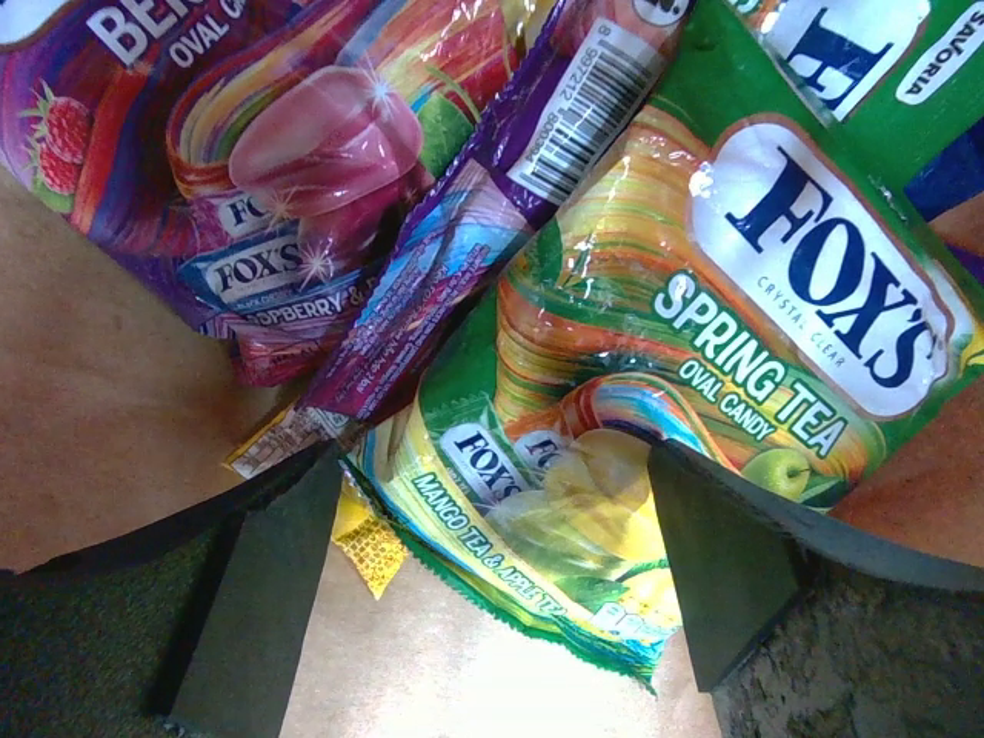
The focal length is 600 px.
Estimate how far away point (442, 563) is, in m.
0.164
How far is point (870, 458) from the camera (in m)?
0.166
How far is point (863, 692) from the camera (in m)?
0.065
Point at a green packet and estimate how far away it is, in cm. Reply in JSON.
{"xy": [729, 295], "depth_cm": 13.5}
